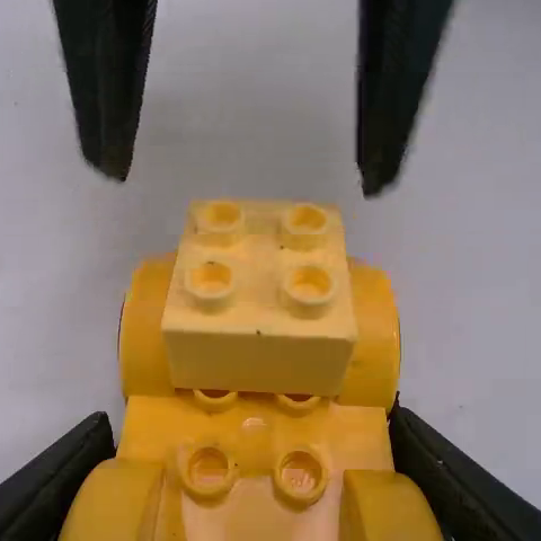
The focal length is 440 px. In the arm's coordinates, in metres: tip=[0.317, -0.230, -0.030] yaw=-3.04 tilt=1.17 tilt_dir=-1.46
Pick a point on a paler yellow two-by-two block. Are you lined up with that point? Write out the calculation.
Paler yellow two-by-two block: pixel (258, 299)
Going straight down, the gripper lands at: (249, 434)
Gap right in the picture ≈ 0.003 m
Gap up in the picture ≈ 0.011 m
Picture right, in the arm's axes = (cos(yaw), sin(yaw)) = (cos(-3.04), sin(-3.04)) = (-0.995, -0.101)
Picture up, in the arm's axes = (-sin(yaw), cos(yaw)) = (0.101, -0.995)
Move = gap right × picture right + gap up × picture up = 0.003 × (-0.995, -0.101) + 0.011 × (0.101, -0.995) = (-0.002, -0.011) m
New position = tip + move = (0.317, -0.230) + (-0.002, -0.011) = (0.315, -0.241) m
Length of the move = √((-0.002)² + (-0.011)²) = 0.011 m
Lined up (within 0.02 m)? 0.011 < 0.02, so yes
